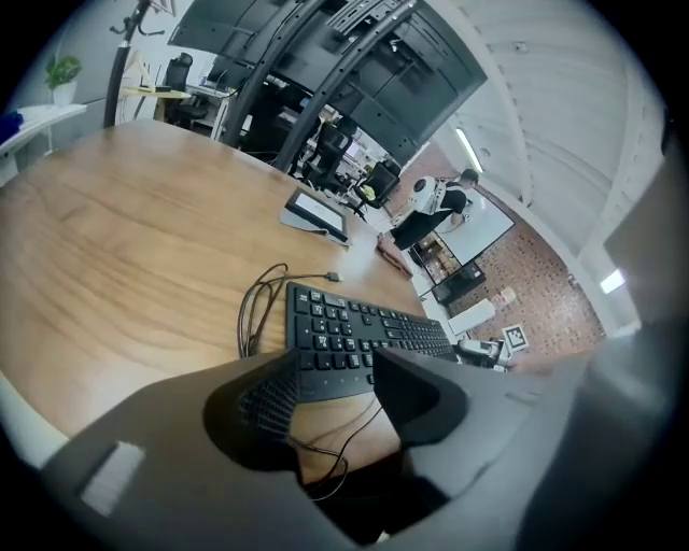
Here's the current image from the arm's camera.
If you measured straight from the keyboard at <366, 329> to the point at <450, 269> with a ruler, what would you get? 331 cm
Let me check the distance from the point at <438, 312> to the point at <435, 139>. 380 cm
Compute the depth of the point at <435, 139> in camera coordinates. 274 cm
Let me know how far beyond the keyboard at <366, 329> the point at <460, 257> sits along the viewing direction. 159 cm
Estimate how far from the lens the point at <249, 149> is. 116 cm
